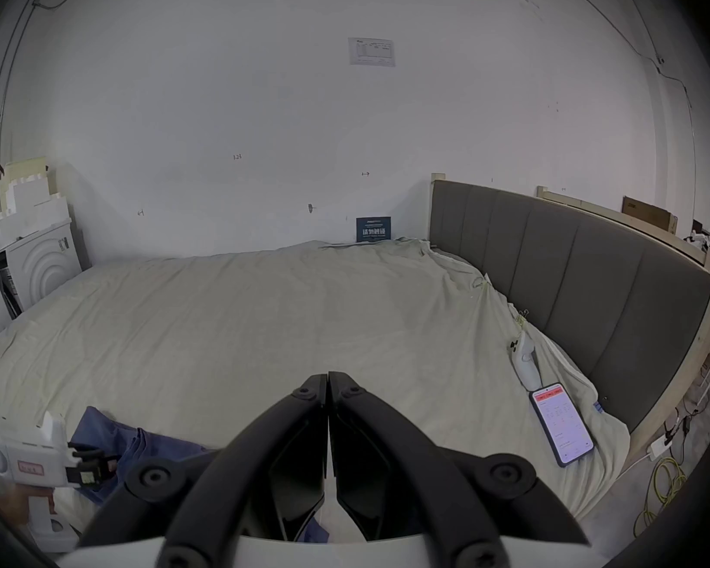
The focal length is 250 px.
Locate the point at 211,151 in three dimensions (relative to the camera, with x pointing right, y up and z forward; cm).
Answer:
(-68.1, 63.3, 93.2)

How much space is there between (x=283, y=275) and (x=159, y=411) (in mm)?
581

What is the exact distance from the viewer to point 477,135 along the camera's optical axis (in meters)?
1.07

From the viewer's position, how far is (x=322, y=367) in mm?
460

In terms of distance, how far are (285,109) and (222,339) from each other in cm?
101.6

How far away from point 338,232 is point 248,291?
0.61 m

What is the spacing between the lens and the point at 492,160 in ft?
3.74

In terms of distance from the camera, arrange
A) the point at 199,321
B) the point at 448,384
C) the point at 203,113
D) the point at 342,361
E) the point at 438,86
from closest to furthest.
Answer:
the point at 448,384
the point at 342,361
the point at 199,321
the point at 203,113
the point at 438,86

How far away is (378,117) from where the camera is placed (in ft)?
3.24

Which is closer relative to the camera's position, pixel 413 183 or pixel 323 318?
pixel 323 318

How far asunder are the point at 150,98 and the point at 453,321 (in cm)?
166.6

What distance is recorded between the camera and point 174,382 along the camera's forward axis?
38.0cm

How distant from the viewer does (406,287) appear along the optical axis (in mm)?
719

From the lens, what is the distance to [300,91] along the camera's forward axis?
880 mm

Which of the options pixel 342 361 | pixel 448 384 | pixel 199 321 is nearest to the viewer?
pixel 448 384

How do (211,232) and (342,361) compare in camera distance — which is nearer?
(342,361)

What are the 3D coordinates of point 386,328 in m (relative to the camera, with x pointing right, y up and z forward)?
(0.073, -0.102, 0.561)

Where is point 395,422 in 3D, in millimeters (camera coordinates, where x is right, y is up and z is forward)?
(13, -43, 69)

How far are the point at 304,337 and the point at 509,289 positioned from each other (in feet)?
1.81

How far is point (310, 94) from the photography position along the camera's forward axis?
895mm

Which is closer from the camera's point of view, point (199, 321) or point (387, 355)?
point (387, 355)

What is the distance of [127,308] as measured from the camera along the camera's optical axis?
0.58 m

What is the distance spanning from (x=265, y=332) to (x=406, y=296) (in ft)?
1.26
